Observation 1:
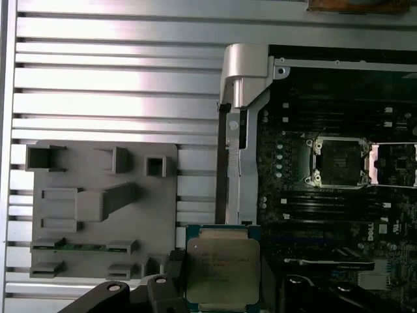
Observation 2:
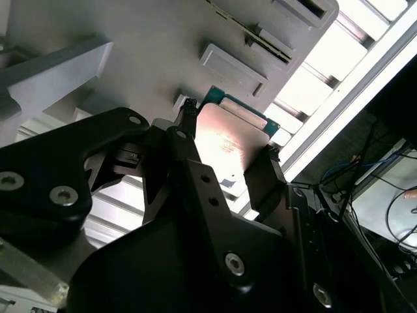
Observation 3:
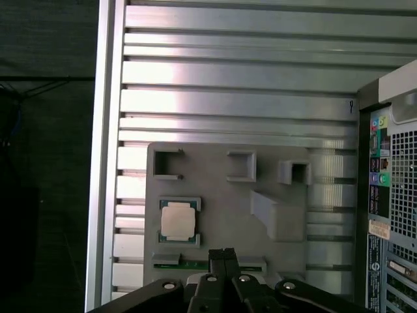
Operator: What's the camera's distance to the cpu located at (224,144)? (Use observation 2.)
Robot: About 14.5 cm
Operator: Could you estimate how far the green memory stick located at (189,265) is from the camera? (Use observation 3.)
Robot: About 33.3 cm
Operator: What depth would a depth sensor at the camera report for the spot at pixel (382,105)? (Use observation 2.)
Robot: About 106.4 cm
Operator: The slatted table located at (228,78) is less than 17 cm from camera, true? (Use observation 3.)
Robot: No
